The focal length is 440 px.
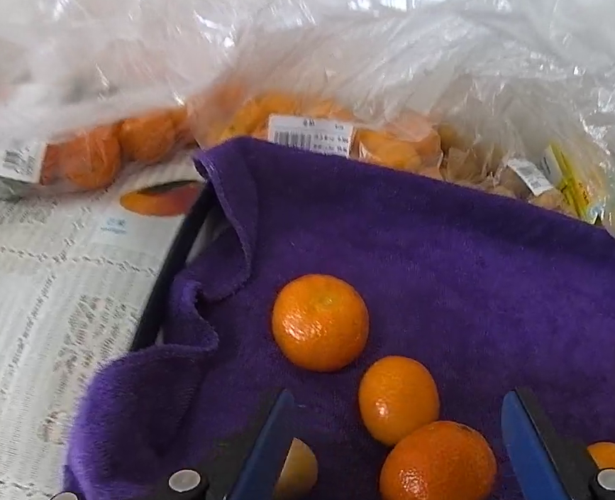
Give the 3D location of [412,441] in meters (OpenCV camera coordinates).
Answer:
(0.033, 0.063, 0.131)

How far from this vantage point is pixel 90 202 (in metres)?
0.248

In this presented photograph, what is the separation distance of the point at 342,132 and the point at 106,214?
0.152 meters

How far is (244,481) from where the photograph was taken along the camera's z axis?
77mm

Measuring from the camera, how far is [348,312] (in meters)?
0.175

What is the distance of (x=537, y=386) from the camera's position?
0.192m

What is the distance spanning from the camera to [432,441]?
0.128m

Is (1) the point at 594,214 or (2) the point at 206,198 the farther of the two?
(1) the point at 594,214

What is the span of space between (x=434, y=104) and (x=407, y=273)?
10.3cm

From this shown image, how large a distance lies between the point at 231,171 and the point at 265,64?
6.2 cm

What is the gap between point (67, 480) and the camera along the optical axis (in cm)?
12.7

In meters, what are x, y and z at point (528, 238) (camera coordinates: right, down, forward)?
(0.147, -0.010, 0.265)

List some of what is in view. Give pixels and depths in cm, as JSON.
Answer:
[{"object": "purple towel", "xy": [463, 258], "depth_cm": 25.9}, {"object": "large orange", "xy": [438, 471], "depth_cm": 12.1}]

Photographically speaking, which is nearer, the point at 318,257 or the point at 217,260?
the point at 217,260

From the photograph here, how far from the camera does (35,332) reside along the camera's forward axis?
180 mm

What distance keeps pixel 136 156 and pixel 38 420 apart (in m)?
0.180

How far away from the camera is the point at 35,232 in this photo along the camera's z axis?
224 mm
